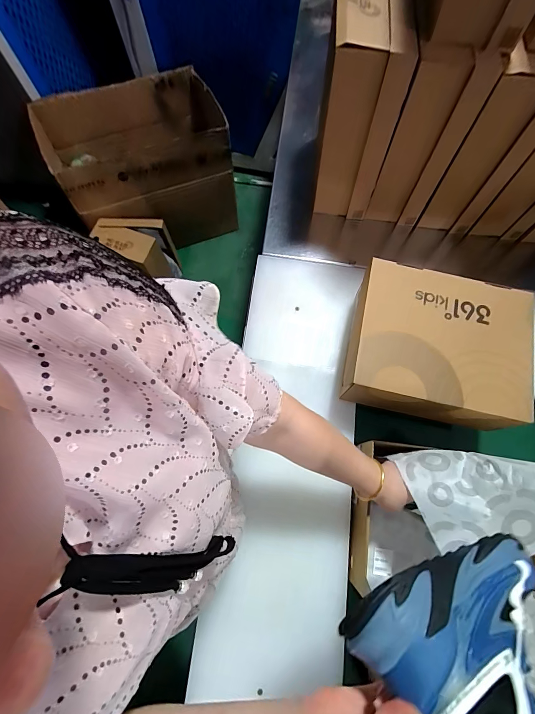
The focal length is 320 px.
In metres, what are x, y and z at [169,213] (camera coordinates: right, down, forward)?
(-0.369, -0.540, 1.300)

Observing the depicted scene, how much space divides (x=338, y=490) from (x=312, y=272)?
44.8 centimetres

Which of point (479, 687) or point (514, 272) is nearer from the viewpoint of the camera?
point (479, 687)

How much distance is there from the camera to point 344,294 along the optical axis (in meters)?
0.670

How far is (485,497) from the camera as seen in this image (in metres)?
0.427

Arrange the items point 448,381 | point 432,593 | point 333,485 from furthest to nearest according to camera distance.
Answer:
point 333,485, point 448,381, point 432,593

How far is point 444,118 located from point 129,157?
1056mm

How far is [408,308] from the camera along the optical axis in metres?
0.541

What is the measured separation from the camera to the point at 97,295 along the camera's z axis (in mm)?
186

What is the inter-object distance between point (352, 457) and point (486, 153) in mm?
596

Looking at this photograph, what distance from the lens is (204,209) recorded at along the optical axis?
4.215 ft

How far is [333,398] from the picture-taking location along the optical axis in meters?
0.611

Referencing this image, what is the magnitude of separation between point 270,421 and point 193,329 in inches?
5.35

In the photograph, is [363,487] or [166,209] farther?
[166,209]

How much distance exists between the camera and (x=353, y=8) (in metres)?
0.512

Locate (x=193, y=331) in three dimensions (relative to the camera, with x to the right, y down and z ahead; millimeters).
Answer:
(-55, -18, 249)

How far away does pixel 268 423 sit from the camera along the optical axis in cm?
33.3

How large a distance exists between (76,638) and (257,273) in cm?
62.4

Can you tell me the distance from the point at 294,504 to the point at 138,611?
38.5 cm

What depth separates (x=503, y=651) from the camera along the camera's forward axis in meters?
0.216

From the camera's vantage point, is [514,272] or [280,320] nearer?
[280,320]

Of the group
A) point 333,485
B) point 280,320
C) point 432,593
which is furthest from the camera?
point 280,320

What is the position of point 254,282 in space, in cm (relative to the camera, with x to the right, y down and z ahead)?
(-2.5, -15.5, 70.0)
